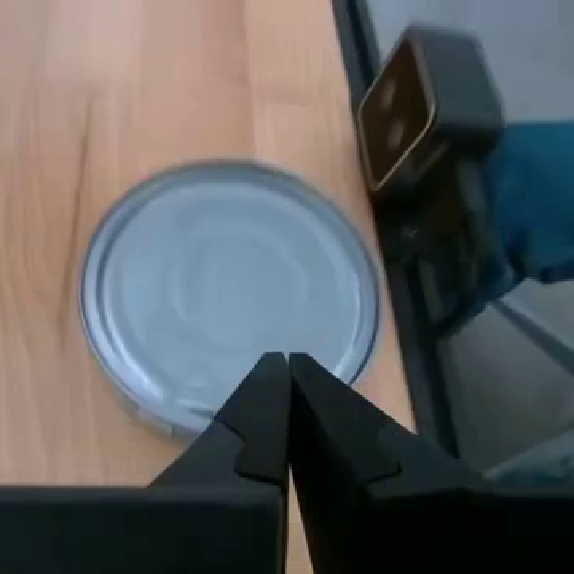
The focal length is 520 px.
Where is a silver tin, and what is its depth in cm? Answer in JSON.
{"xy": [230, 294], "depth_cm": 14.9}
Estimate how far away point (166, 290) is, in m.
0.15
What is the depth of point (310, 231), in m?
0.16
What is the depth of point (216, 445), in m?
0.07
